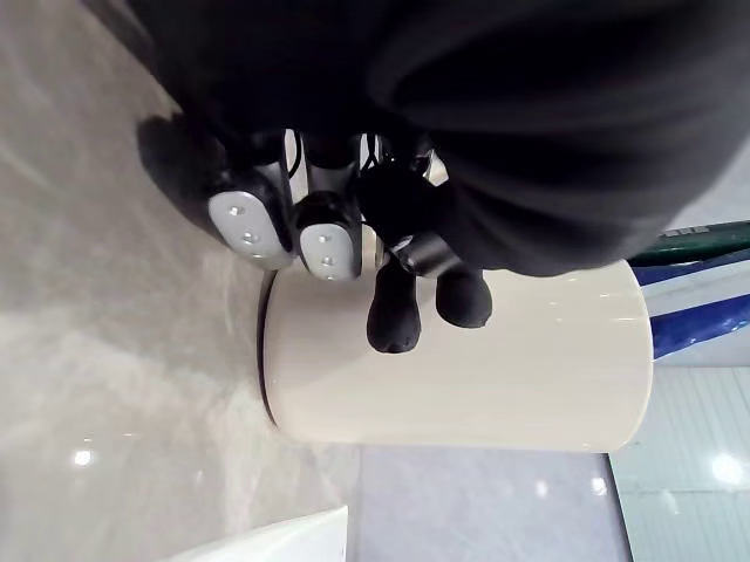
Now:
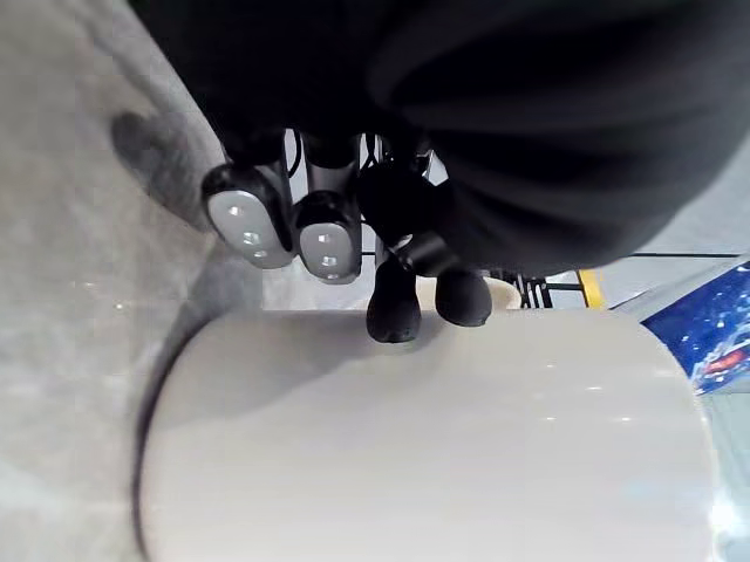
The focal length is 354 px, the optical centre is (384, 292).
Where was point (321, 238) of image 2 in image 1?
on the gripper
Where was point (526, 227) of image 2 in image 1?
on the gripper
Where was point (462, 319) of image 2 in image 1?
on the gripper
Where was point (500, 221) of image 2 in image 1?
on the gripper
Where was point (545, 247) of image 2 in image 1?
on the gripper
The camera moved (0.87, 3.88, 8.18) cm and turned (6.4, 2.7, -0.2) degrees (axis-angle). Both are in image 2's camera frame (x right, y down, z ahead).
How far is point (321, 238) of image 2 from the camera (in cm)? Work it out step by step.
In image 1: it moves with the camera, so can't triangulate
Depth: about 9.7 cm
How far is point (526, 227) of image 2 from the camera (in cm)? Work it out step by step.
In image 1: it moves with the camera, so can't triangulate
Depth: about 7.0 cm
